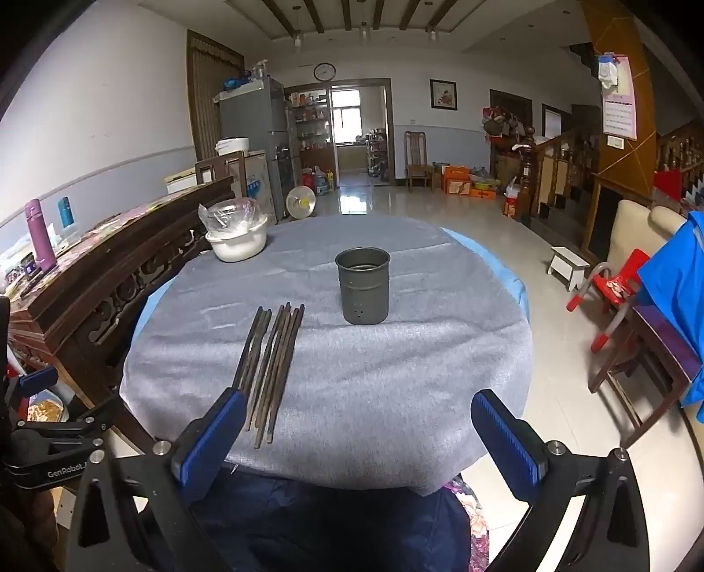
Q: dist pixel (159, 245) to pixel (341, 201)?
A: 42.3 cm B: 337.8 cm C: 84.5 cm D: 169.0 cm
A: B
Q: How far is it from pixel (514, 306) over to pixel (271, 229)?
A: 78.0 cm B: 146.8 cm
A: A
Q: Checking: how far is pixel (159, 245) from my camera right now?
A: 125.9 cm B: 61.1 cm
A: B
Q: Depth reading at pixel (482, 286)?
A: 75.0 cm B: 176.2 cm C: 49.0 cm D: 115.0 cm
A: C
